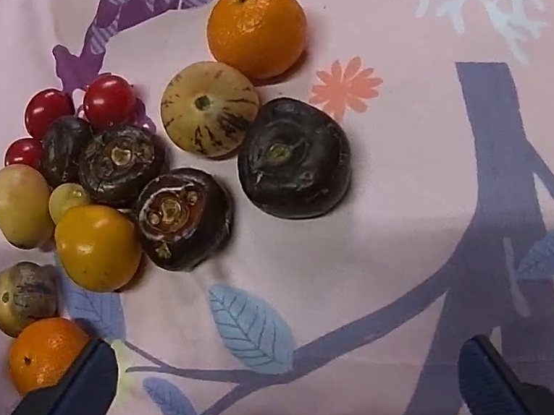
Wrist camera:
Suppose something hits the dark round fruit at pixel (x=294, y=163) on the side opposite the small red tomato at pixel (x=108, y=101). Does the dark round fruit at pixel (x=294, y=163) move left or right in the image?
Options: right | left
left

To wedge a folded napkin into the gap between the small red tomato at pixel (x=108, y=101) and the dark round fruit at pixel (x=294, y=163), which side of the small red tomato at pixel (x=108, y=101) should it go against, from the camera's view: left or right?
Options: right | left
right

